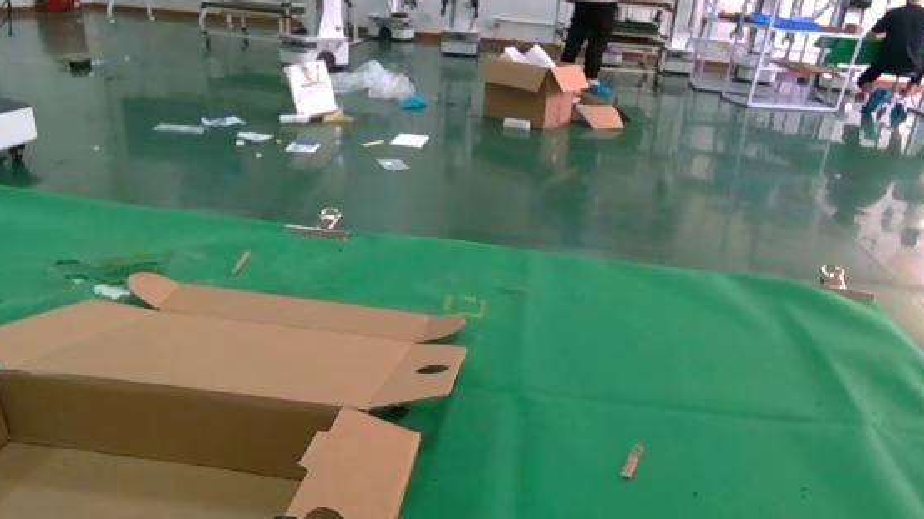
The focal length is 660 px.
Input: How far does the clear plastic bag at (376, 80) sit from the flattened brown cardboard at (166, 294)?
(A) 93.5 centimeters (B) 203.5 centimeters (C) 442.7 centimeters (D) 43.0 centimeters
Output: C
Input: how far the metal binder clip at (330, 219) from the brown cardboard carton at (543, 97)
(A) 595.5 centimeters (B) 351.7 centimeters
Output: B
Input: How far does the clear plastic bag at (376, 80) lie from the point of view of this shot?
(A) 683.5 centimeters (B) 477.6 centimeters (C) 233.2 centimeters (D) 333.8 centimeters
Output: B
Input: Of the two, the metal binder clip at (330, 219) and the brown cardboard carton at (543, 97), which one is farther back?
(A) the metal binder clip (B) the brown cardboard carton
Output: B
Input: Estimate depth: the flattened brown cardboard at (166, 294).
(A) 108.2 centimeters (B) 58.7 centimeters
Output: B
